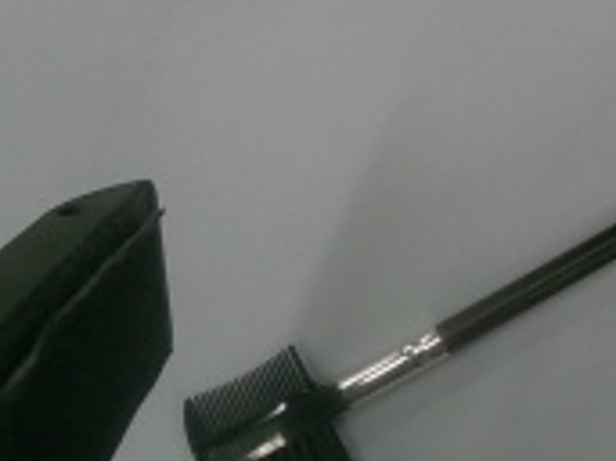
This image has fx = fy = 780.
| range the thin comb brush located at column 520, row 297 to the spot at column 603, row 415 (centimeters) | 2.6 |
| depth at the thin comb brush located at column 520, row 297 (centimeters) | 14.3 |
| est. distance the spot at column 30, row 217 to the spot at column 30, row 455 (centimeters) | 10.2 |
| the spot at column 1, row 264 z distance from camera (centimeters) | 7.9 |
